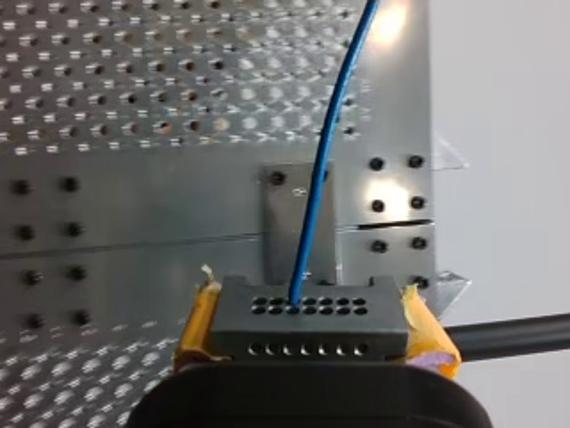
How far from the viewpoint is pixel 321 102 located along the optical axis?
1.250ft

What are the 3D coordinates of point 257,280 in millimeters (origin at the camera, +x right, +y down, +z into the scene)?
(-20, 48, 383)

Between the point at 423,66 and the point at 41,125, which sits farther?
the point at 423,66

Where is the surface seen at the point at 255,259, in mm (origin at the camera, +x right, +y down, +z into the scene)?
(-21, 32, 382)

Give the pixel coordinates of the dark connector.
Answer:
(305, 323)

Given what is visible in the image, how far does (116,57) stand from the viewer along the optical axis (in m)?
0.366

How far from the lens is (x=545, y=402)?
442 millimetres

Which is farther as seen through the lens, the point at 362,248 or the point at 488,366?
the point at 488,366

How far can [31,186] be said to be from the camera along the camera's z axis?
0.364 metres

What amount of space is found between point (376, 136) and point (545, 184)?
0.522 ft

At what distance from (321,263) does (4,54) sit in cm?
25.1

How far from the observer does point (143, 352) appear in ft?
1.239

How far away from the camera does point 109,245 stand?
371mm

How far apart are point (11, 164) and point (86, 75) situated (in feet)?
0.252

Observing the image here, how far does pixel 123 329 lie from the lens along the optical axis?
37.6 centimetres

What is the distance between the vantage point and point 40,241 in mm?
367

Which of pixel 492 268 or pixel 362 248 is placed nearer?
pixel 362 248

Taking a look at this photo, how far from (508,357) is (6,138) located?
0.413 metres
